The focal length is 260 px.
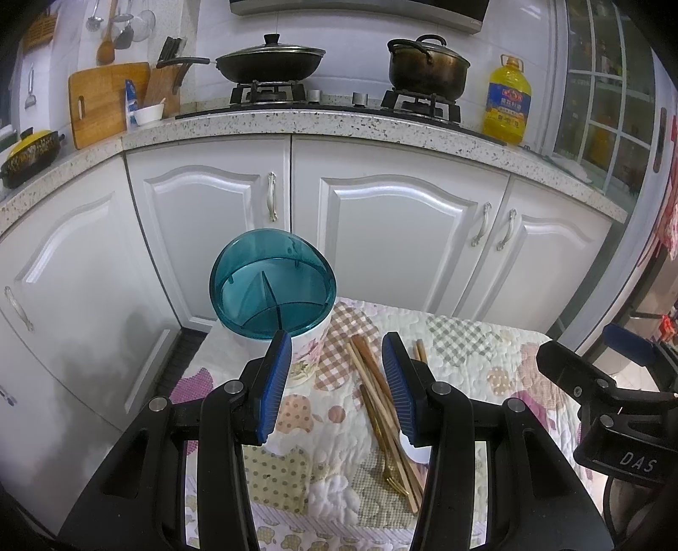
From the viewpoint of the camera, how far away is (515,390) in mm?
278

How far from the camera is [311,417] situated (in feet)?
0.835

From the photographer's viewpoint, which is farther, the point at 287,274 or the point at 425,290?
the point at 425,290

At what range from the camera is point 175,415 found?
0.065 metres

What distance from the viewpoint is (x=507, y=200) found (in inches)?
17.70

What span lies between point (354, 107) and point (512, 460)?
550 millimetres

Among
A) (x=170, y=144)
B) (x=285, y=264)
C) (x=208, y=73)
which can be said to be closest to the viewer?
(x=285, y=264)

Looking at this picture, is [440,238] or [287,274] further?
[440,238]

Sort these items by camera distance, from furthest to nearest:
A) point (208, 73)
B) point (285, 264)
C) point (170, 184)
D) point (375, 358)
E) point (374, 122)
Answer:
point (208, 73) → point (170, 184) → point (374, 122) → point (375, 358) → point (285, 264)

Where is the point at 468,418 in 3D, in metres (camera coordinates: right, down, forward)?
(0.039, 0.041, 0.061)

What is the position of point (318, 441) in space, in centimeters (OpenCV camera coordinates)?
(-1.8, 17.0, 23.3)

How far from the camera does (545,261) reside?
52.7cm

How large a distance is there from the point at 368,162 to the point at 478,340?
360 millimetres

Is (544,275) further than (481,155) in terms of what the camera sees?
Yes

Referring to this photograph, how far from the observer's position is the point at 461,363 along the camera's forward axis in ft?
1.040

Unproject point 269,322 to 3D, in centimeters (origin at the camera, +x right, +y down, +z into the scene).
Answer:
(-6.2, 4.2, 23.7)

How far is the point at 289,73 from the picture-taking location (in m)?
0.535

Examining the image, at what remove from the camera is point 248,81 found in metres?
0.531

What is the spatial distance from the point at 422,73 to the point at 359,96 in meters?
0.213

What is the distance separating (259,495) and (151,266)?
721 millimetres

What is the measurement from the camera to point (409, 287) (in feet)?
2.050

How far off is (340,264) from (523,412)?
0.548 meters

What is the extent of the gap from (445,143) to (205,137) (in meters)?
0.453
